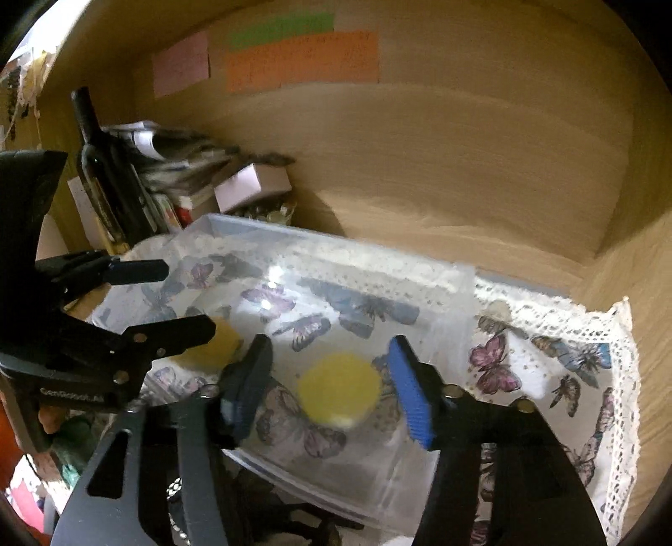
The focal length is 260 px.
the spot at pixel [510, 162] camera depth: 8.1 inches
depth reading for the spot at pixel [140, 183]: 9.9 inches
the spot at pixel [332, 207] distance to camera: 13.2 inches
